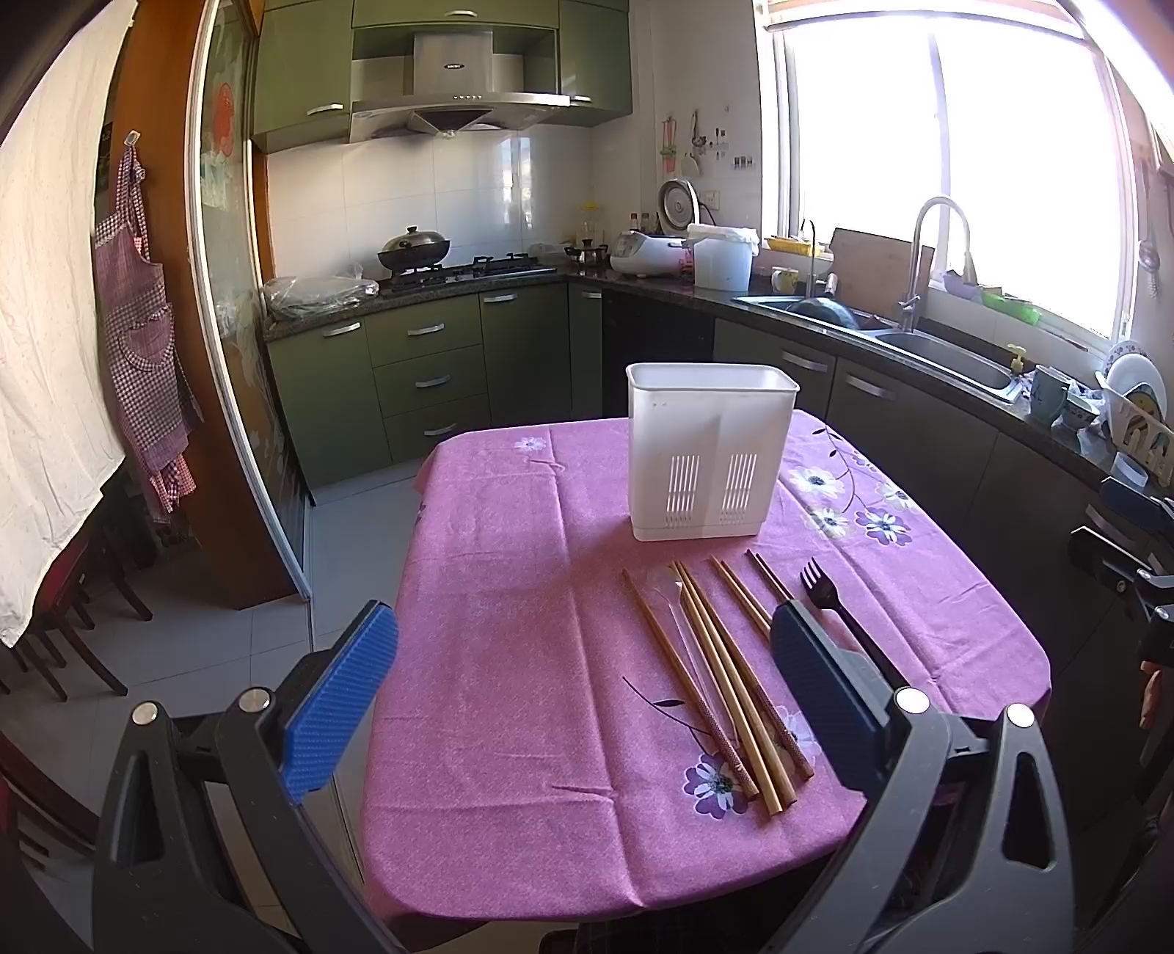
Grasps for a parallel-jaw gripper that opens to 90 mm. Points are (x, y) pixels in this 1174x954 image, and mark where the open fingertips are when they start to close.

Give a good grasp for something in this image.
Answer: [[802, 613], [852, 596]]

